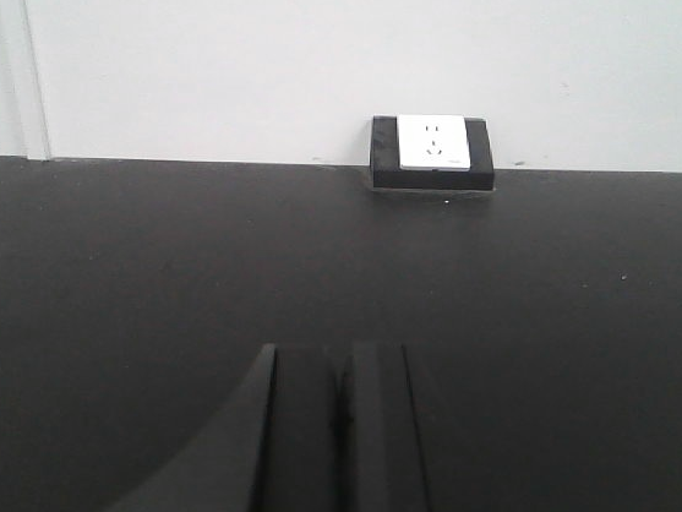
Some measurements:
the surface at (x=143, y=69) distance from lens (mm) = 760
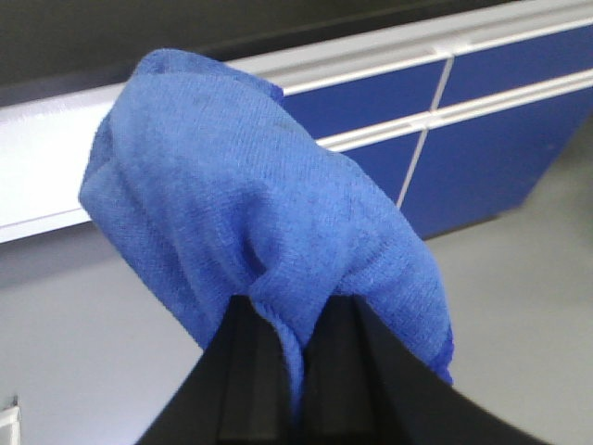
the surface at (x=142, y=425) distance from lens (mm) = 1008
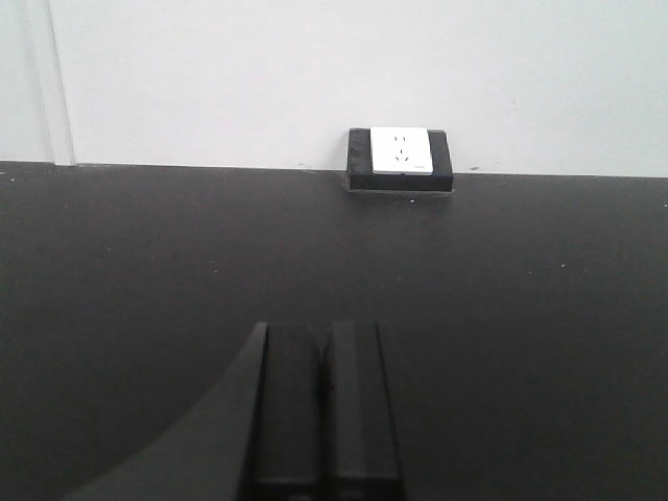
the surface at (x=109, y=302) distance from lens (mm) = 458
